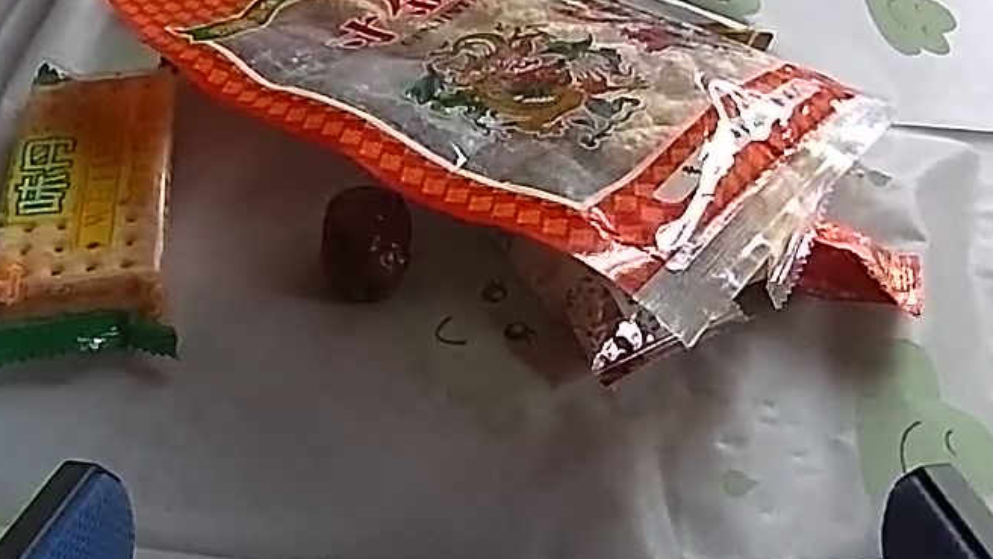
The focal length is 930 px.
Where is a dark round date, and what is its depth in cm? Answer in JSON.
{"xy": [364, 247], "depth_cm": 23.2}
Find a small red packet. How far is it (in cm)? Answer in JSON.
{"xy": [860, 267], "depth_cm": 24.2}
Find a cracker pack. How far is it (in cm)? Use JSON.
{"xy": [80, 199], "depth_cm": 23.2}
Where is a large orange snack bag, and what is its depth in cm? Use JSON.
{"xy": [512, 78], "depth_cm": 23.4}
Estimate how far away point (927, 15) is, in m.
0.377
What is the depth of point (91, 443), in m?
0.202
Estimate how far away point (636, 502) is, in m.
0.204
